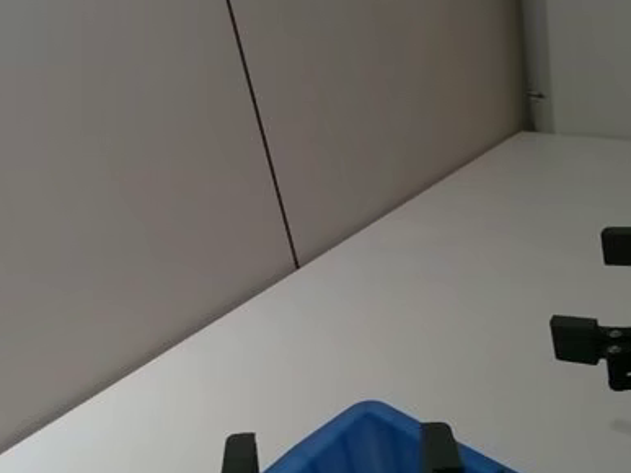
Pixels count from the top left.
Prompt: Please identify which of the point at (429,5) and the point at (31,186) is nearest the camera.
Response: It looks like the point at (31,186) is nearer.

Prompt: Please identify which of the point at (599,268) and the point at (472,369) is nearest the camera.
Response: It looks like the point at (472,369) is nearer.

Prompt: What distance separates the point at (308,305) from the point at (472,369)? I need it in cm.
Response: Roughly 17.3 centimetres in a straight line.

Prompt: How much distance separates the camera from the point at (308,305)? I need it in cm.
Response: Its depth is about 59.0 centimetres.

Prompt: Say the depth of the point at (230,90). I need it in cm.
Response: Roughly 57.2 centimetres from the viewpoint.

